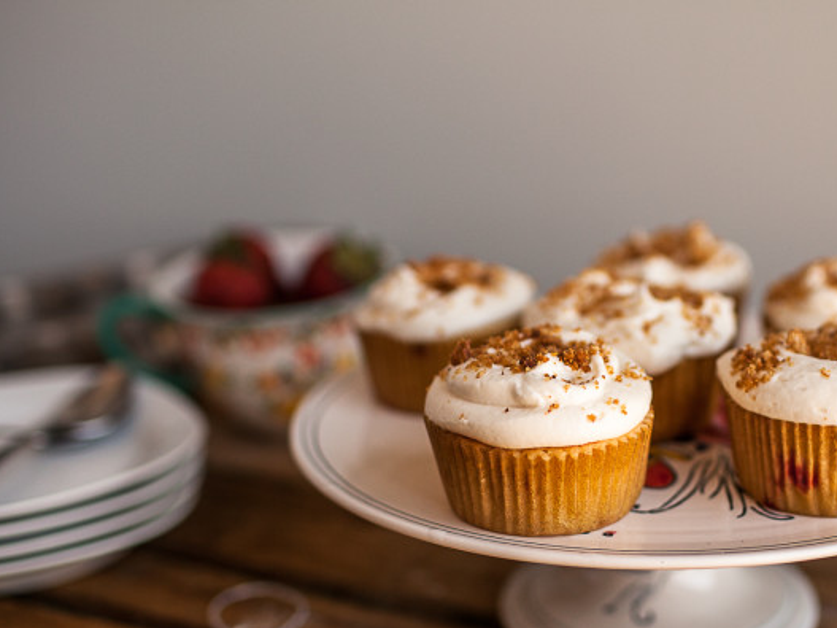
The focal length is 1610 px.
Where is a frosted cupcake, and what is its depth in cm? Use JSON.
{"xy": [540, 431], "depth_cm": 48.7}
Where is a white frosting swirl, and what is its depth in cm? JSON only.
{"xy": [542, 395], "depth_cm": 48.8}
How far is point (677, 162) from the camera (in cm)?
72.5
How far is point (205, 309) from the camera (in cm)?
70.9
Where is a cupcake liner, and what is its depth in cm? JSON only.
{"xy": [542, 482], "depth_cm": 49.2}
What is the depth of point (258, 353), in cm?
69.5
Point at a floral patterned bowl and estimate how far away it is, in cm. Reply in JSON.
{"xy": [235, 342], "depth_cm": 69.2}
